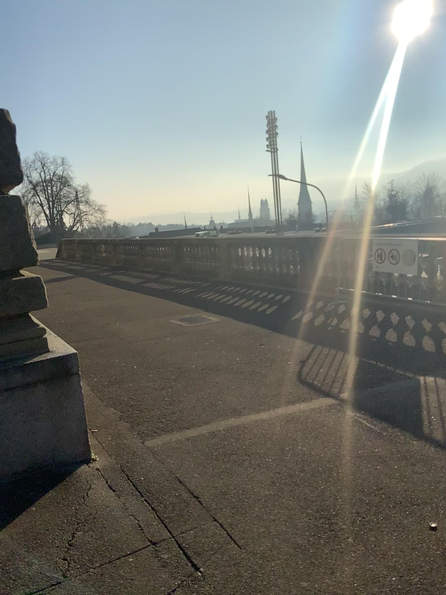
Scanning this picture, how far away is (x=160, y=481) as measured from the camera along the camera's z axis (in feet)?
9.36

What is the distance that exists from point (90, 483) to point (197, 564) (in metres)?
0.99

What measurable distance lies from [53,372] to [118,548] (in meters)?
1.15

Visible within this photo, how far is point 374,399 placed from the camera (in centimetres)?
400

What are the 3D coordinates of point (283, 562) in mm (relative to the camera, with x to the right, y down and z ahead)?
(270, 1191, 2150)

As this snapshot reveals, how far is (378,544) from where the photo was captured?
7.36 feet

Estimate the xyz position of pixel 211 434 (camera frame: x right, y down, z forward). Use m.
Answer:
(-0.07, 1.00, 3.41)

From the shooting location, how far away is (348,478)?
278 cm

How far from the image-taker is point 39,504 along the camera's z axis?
8.80 feet

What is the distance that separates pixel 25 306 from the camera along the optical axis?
3033mm

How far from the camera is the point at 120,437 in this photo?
346 cm

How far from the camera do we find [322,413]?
3646mm

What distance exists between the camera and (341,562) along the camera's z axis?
2.14m

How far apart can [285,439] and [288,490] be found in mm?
606

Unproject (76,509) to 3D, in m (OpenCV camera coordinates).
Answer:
(-0.78, 1.17, 2.63)

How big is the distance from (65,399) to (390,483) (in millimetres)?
1990
